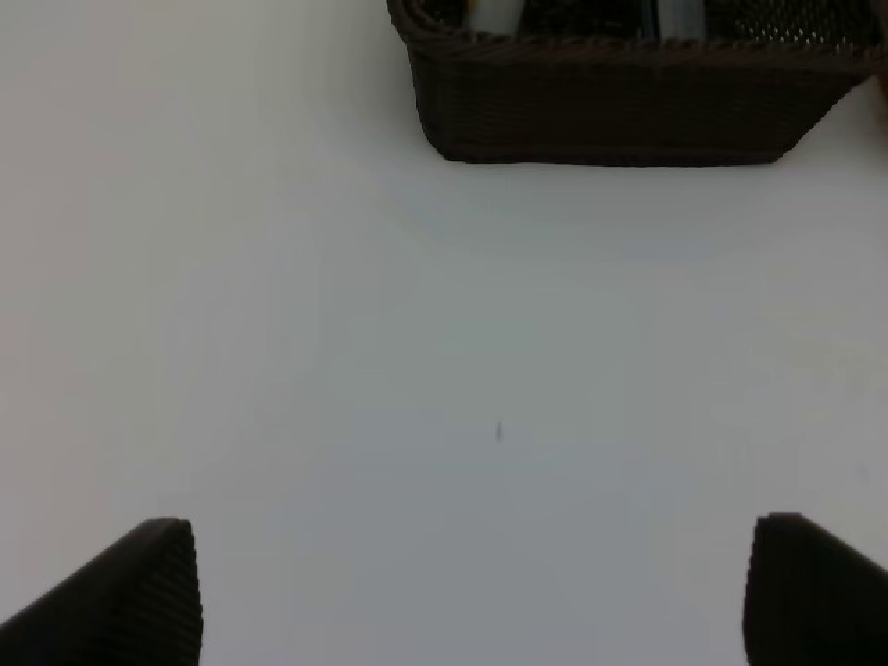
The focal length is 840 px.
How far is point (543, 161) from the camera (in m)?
0.533
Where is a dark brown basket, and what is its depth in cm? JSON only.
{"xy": [611, 103], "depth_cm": 47.7}
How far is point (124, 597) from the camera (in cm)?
9.8
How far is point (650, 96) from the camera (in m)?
0.473
